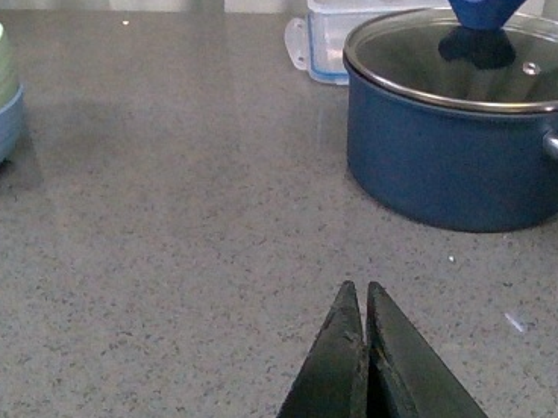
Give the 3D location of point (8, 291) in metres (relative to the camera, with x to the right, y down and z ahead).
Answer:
(-0.145, 0.044, 0.331)

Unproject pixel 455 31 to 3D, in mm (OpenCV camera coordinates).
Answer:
(112, -113, 373)

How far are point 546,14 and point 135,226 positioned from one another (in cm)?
60.5

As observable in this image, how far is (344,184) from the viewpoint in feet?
1.351

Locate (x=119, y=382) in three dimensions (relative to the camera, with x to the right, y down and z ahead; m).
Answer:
(-0.072, 0.078, 0.280)

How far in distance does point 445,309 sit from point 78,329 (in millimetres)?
185

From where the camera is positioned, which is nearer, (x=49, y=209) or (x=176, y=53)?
(x=49, y=209)

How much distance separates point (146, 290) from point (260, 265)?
0.207 feet

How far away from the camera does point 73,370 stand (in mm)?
285

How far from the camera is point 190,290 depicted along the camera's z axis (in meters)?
0.328

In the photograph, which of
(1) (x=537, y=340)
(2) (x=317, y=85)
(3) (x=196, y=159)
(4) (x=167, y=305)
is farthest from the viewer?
(2) (x=317, y=85)

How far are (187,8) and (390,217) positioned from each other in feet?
1.592

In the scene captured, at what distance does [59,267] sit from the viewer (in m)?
0.347

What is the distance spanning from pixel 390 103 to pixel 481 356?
0.469 feet

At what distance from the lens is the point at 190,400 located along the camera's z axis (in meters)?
0.270

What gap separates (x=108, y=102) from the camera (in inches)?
20.88

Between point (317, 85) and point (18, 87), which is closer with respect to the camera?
point (18, 87)

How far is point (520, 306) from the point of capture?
0.312 meters

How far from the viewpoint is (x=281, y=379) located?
27.9 centimetres

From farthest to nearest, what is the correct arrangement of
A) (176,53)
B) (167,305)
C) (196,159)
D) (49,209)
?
(176,53)
(196,159)
(49,209)
(167,305)

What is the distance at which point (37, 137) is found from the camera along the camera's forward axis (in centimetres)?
47.8

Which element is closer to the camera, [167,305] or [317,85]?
[167,305]
